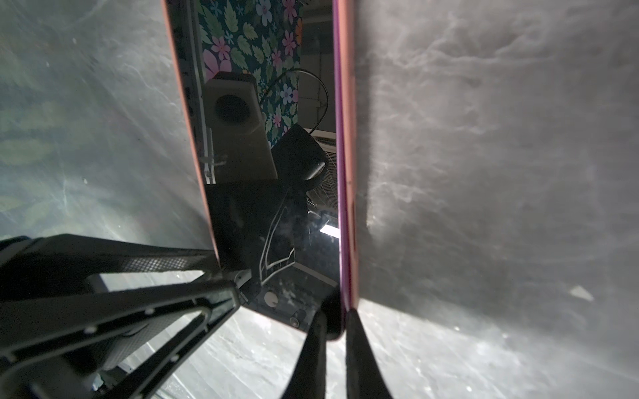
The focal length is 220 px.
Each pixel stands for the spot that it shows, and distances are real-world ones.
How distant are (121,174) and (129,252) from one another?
69 millimetres

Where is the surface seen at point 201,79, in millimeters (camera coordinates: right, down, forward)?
(-45, -44, 89)

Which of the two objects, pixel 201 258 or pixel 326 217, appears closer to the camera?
pixel 326 217

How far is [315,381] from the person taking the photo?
0.206 ft

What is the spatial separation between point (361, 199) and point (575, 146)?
0.064 metres

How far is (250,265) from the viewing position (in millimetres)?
117

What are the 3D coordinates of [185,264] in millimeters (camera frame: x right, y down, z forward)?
(-70, 32, 124)

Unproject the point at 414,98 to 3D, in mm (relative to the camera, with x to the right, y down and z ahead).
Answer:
(31, -31, 70)

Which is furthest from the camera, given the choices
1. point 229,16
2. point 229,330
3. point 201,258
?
point 229,330

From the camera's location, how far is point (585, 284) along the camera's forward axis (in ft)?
0.217

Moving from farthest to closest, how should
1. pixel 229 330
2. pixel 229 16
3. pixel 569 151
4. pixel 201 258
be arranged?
pixel 229 330, pixel 201 258, pixel 229 16, pixel 569 151

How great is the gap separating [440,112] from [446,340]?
0.089 m

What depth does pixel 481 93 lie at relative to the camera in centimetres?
6.2

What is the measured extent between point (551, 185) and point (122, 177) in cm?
22.1

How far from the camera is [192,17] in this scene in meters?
0.085

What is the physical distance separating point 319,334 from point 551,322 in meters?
0.081

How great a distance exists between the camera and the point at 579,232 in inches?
2.47

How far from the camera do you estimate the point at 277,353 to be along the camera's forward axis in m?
0.150

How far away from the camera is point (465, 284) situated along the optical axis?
8.3cm

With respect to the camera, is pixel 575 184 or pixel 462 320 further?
pixel 462 320

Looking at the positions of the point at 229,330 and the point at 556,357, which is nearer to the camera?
the point at 556,357

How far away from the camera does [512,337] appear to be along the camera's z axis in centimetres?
8.2

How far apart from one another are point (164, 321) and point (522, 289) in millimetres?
135
